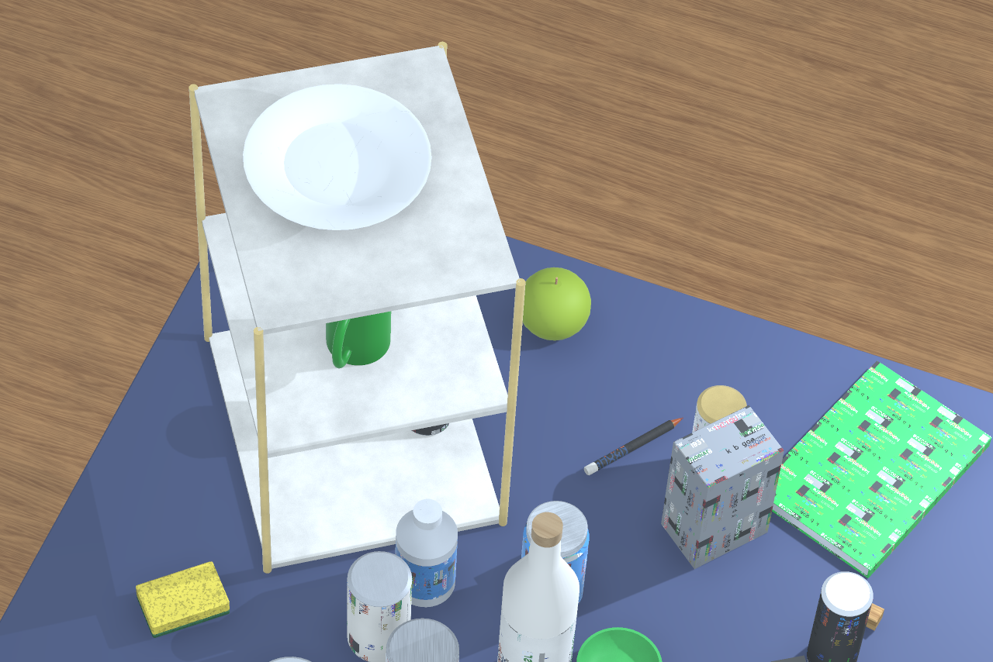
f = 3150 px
The spot at pixel <858, 183> further away than the sponge located at <182, 599>? (Y/N)
Y
Find the depth of the plate located at <337, 156>. Give it in metres. Just the number.
3.13
Estimate how far from the lens the spot at pixel <929, 397> is. Give it in metres. Just the number.
3.49
